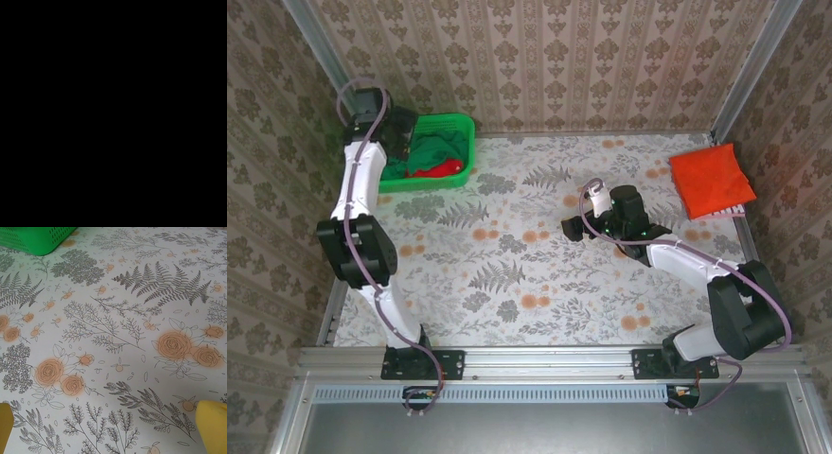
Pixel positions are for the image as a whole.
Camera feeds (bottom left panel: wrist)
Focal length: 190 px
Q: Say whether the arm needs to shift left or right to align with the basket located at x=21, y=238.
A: left
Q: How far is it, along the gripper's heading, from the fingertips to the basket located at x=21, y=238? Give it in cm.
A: 35.2 cm
